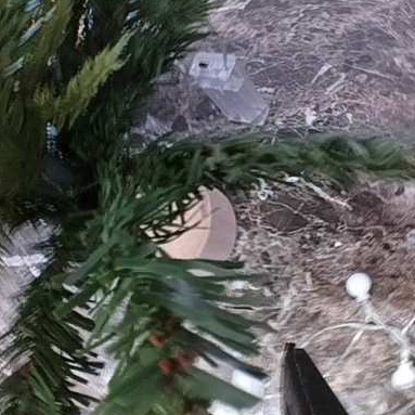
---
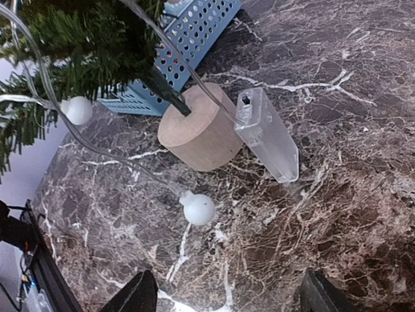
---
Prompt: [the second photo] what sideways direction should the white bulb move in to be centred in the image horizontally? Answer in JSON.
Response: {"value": "right"}

